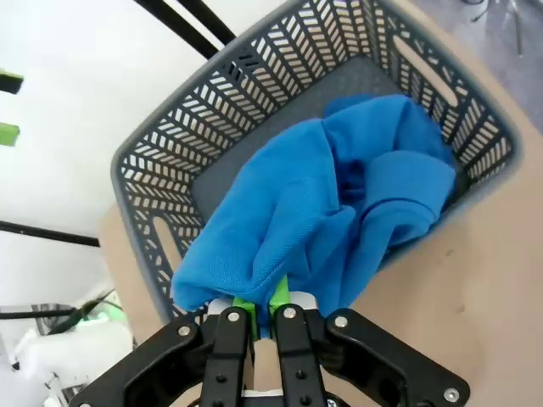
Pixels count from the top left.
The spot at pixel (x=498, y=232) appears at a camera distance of 24.9 centimeters.
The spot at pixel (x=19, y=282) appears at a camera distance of 107.0 centimeters.
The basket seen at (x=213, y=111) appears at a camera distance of 30.8 centimeters.
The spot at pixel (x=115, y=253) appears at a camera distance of 45.1 centimeters.
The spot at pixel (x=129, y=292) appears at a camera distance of 43.0 centimeters.
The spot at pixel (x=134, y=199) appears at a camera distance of 29.2 centimeters.
